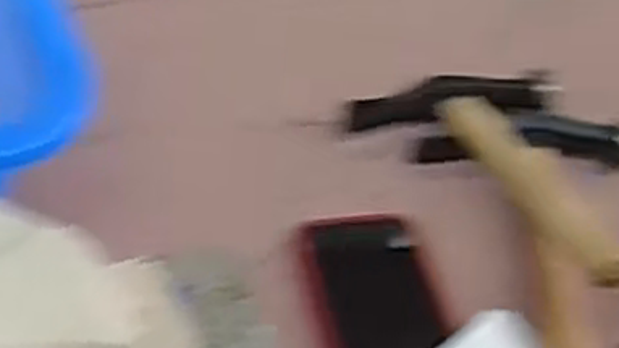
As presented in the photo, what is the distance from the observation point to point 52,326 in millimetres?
502

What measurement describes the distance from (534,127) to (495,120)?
0.043 metres

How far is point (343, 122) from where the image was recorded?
70.7cm

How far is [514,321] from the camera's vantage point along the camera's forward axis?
62.1 centimetres

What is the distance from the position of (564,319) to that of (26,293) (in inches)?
11.71

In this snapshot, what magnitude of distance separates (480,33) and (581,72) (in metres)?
0.081

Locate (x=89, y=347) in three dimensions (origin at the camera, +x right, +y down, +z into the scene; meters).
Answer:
(-0.103, 0.081, 0.508)

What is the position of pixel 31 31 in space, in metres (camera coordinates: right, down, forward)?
(-0.153, -0.078, 0.600)

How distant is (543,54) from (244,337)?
37.4 cm

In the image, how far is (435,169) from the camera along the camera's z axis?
69.1 cm

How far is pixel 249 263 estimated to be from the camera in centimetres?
63.0

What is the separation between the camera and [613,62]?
821 mm

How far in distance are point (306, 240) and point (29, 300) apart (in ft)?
0.626

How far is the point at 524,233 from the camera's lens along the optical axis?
2.168 ft

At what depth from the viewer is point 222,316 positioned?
1.961 ft

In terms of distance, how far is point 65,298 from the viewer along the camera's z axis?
506 millimetres

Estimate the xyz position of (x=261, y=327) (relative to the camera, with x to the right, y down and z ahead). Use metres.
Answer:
(-0.027, 0.085, 0.602)
